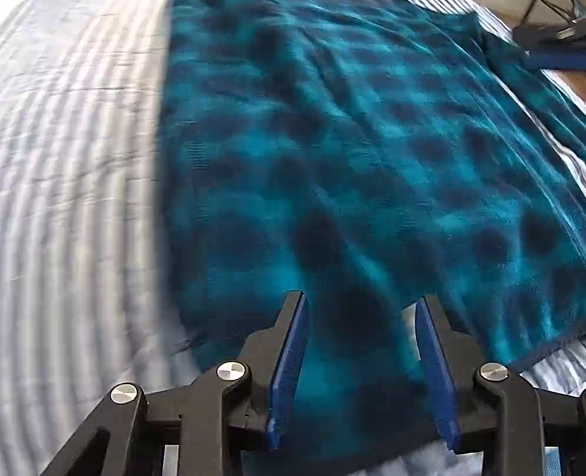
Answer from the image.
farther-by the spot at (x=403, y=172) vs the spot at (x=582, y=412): 224 millimeters
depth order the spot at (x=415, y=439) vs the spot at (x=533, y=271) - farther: The spot at (x=533, y=271)
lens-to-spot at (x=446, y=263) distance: 233 millimeters
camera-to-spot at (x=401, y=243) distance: 230 millimeters
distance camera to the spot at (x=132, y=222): 234 millimeters
